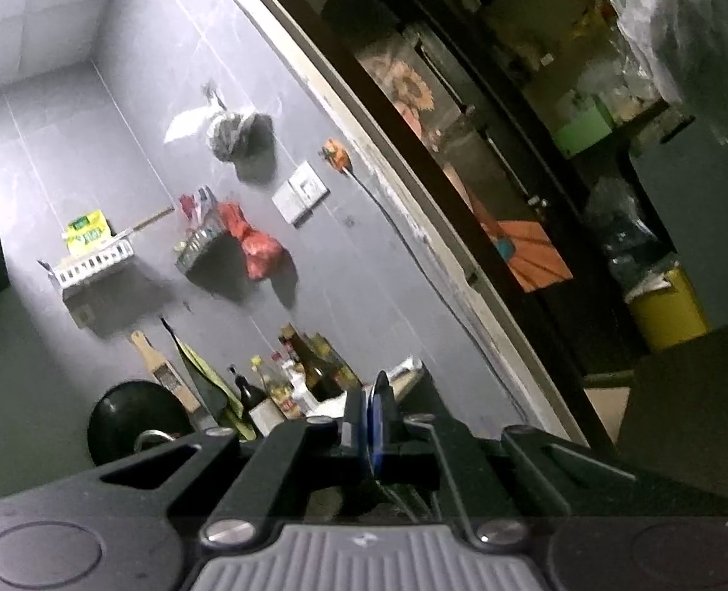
Estimate the distance between the camera and the spot at (727, 287). (in meters)
0.9 meters

depth from camera for the spot at (447, 143)
(in meters)
1.7 meters

I'd like the distance from the camera to the spot at (418, 169). (in meters)
1.0 meters

From the camera, how far is the spot at (136, 313)? (in meters)
1.3 meters

Depth reading at the spot at (33, 40)? (in meters)
1.1 meters

In three-dimensional space, how far apart are the spot at (533, 125) and the spot at (136, 313)? (in meters)
1.6 meters

what is distance of the spot at (533, 125) to the camera
(in meters)
1.7 meters

Distance of the spot at (451, 96) from the lens? (in meters)
1.5 meters

